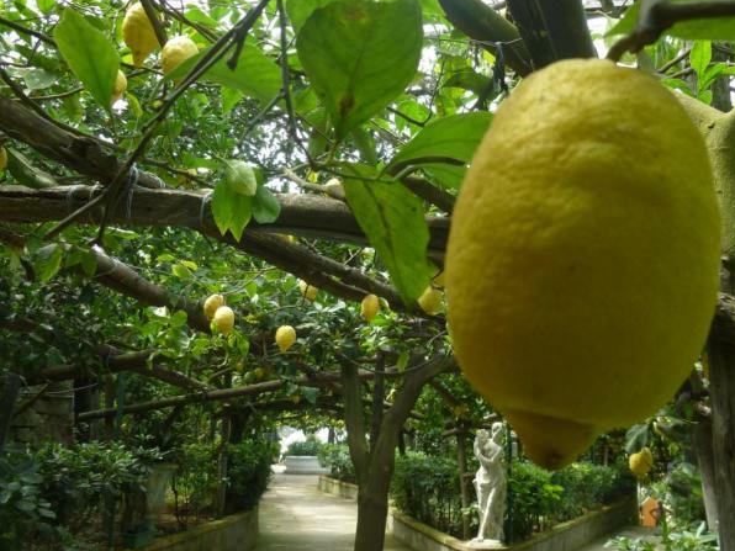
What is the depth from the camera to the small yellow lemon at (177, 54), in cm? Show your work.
Edge pixels: (161, 68), (197, 45)
Actual span across the line of sight ≈ 7.7 cm
Span in pixels = sqrt((197 - 161)^2 + (68 - 45)^2) = 43 px
Focal length ≈ 810 px
Distance = focal length * actual span / span in pixels = 810 * 7.7 / 43 = 145.0 cm
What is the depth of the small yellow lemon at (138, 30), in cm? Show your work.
Edge pixels: (126, 10), (148, 57)
Actual span across the line of sight ≈ 9.6 cm
Span in pixels = sqrt((148 - 126)^2 + (57 - 10)^2) = 52 px
Distance = focal length * actual span / span in pixels = 810 * 9.6 / 52 = 149.5 cm
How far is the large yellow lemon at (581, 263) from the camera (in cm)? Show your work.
Edge pixels: (563, 61), (563, 466)
Actual span across the line of sight ≈ 17.3 cm
Span in pixels = 466 - 61 = 405 px
Distance = focal length * actual span / span in pixels = 810 * 17.3 / 405 = 34.6 cm
